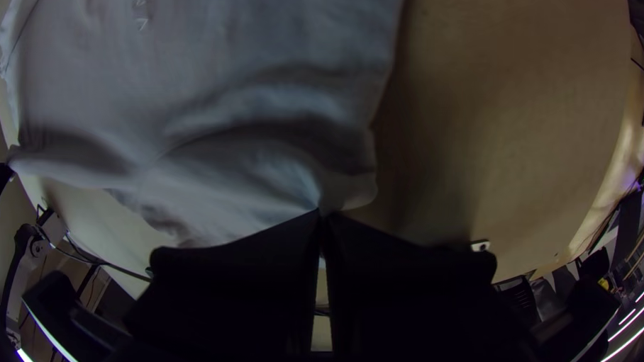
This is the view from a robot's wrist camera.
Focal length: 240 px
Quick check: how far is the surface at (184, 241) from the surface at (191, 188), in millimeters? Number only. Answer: 67
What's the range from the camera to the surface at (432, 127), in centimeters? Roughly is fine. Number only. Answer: 13
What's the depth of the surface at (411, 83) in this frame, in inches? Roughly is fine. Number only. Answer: 5
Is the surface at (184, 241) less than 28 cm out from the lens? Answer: Yes.
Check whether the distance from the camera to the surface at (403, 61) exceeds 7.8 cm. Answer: Yes.
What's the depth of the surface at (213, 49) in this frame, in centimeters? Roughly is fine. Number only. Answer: 10
